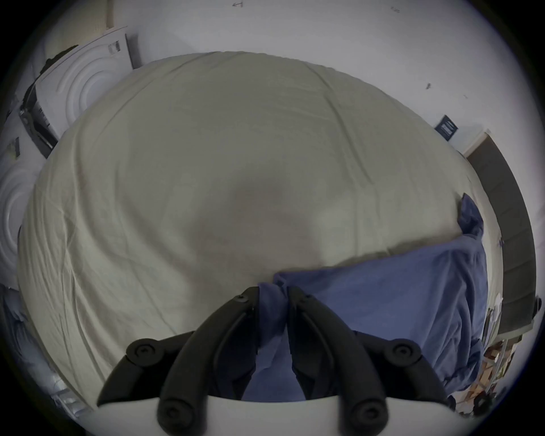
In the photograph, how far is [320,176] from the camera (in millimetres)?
158

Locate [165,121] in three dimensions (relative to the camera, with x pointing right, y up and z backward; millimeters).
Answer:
(-149, 135, -166)

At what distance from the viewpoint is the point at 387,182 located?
174mm

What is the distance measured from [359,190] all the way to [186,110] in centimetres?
25.6

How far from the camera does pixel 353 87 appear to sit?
341mm

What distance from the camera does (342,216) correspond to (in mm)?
143

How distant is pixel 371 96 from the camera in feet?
1.12

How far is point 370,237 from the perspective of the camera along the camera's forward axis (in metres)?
0.14

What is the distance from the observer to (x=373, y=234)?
142mm

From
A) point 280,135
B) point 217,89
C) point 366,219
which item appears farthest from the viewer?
point 217,89

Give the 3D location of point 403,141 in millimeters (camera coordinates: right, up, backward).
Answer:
(275, 162, -241)

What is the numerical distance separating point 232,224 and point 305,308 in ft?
0.27

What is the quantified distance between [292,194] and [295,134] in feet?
0.29

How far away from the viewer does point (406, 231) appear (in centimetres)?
15.1

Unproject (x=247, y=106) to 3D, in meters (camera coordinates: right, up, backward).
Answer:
(-0.037, 0.162, -0.194)

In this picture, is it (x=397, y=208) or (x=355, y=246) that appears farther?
(x=397, y=208)

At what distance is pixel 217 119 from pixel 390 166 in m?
0.25

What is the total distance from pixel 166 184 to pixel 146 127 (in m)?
0.13

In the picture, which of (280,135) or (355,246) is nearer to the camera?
(355,246)

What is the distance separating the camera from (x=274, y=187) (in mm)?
145

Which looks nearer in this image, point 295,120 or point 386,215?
point 386,215

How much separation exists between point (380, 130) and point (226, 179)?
0.30 meters

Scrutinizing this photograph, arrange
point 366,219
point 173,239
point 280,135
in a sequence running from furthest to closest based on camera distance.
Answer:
1. point 280,135
2. point 366,219
3. point 173,239
